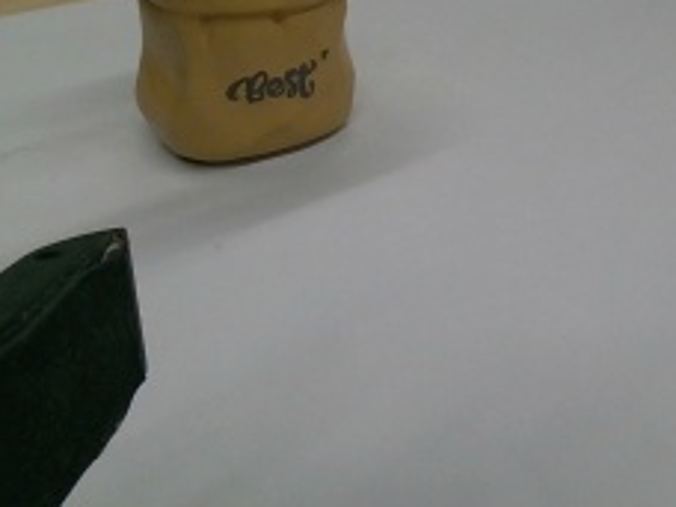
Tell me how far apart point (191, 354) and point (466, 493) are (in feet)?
0.277

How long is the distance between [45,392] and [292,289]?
0.430 feet

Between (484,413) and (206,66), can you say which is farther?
(206,66)

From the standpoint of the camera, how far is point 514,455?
0.159 metres

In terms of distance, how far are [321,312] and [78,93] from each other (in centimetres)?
17.0

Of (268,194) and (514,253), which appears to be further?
(268,194)

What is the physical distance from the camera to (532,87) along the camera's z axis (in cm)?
29.5

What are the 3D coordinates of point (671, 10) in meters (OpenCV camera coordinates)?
(0.199, -0.145, 0.362)

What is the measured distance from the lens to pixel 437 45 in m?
0.327

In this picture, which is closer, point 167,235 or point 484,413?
point 484,413

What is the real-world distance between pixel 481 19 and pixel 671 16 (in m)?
0.116

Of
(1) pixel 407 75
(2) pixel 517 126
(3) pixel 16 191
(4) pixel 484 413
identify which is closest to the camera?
(4) pixel 484 413

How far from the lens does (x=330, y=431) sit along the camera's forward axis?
0.166 meters

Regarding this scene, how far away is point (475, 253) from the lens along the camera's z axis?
21.3 cm

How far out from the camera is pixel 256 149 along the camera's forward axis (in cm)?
24.8

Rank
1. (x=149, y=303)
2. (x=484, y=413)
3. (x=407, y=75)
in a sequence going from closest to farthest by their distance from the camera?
(x=484, y=413) → (x=149, y=303) → (x=407, y=75)

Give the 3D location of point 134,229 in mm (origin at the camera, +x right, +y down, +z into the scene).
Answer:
(-67, -8, 226)

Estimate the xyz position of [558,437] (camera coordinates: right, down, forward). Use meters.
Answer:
(0.057, 0.048, 0.162)

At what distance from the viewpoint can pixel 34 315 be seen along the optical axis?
73mm

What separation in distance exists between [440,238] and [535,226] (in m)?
0.035

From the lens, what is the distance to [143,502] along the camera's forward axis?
15.5cm

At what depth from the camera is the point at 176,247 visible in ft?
0.717

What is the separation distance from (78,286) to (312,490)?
0.309ft
